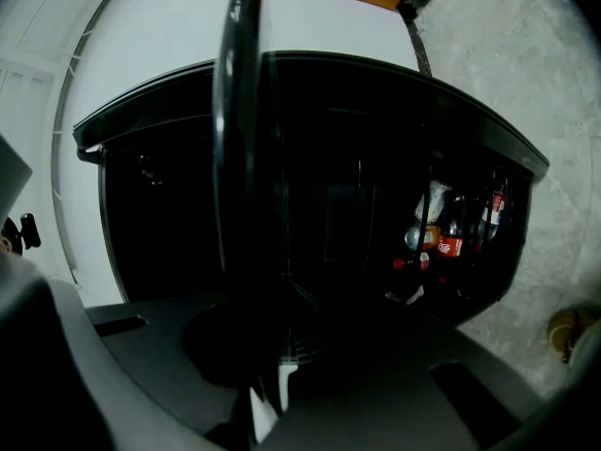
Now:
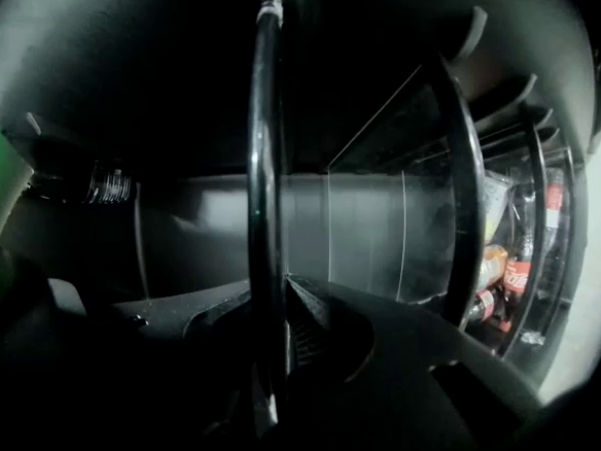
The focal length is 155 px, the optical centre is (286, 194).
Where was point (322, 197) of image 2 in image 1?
[324, 185]
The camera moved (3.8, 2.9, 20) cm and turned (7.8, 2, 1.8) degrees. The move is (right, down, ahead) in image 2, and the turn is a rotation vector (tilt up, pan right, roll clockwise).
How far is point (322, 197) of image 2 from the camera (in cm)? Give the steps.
In image 1: (324, 185)
Lens distortion: small
Without the rotation = (324, 185) rotated by (-7.8, -2, -1.8) degrees = (318, 205)
Parallax in y = 205 − 197 = 8 px, too small to triangulate
Estimated depth ≈ 25.8 cm
